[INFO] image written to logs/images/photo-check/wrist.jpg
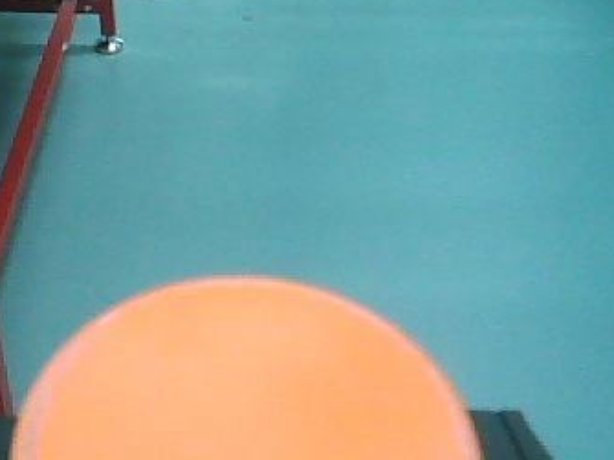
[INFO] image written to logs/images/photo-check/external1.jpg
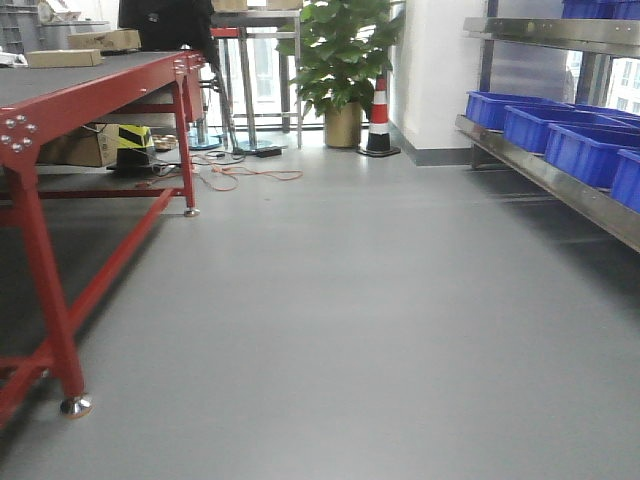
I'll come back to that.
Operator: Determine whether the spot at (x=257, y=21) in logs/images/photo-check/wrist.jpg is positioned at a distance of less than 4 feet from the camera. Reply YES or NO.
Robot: NO
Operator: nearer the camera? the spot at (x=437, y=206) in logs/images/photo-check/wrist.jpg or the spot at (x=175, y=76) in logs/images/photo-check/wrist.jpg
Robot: the spot at (x=437, y=206) in logs/images/photo-check/wrist.jpg
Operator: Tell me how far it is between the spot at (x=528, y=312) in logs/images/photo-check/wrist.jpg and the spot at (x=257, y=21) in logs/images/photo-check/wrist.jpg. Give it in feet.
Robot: 4.2 feet
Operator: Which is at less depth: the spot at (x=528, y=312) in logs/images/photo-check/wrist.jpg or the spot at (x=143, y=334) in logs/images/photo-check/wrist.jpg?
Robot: the spot at (x=143, y=334) in logs/images/photo-check/wrist.jpg
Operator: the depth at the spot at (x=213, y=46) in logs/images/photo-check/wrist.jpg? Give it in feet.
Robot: 8.1 feet
